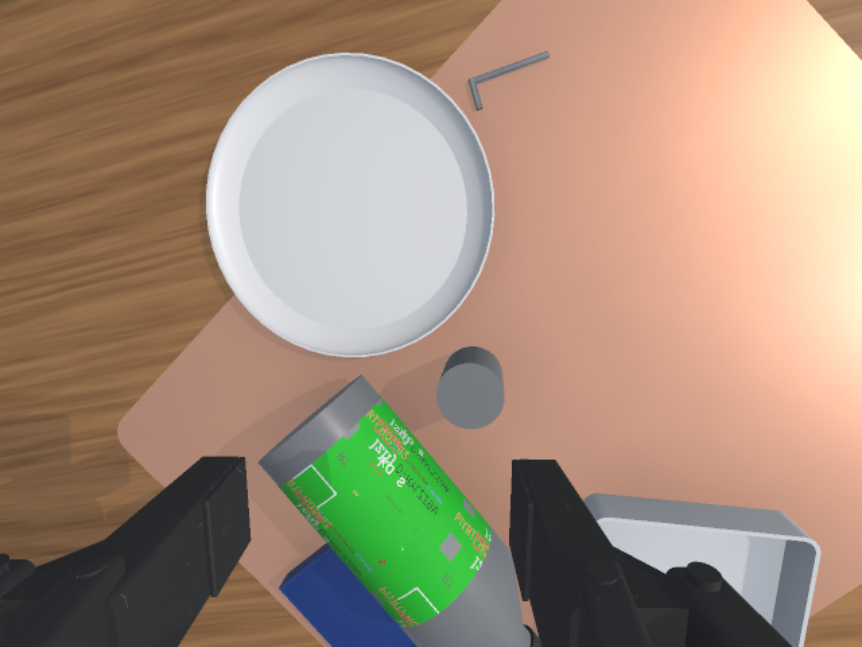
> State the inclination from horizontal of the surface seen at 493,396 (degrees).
0
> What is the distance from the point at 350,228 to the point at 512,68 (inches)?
4.5
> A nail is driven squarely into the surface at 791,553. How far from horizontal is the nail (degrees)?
1
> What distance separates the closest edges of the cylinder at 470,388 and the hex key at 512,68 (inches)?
4.9
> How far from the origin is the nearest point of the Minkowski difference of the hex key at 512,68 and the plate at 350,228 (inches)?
0.4
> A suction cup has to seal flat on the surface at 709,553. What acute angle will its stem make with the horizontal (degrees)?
90
